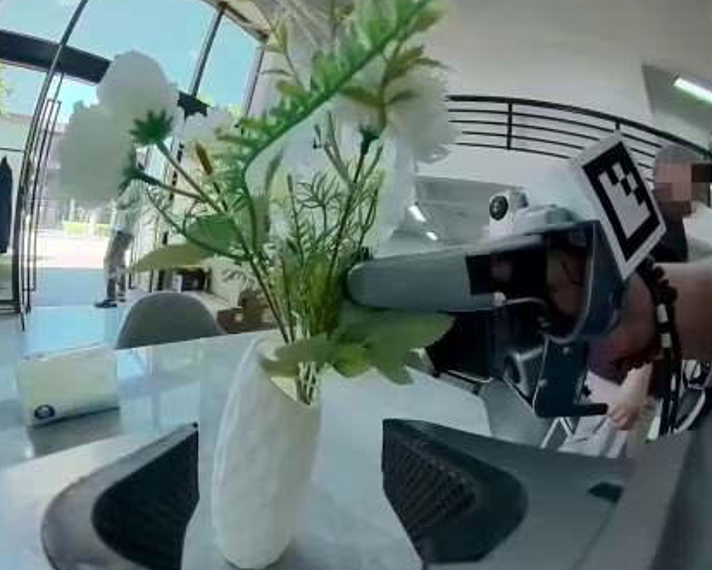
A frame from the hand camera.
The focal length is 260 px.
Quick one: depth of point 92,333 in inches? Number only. 60.2
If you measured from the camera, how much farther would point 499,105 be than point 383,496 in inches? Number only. 116.2
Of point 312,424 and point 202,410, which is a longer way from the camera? point 202,410
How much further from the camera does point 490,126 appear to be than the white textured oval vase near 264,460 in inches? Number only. 124.3
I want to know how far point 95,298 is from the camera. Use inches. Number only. 83.3
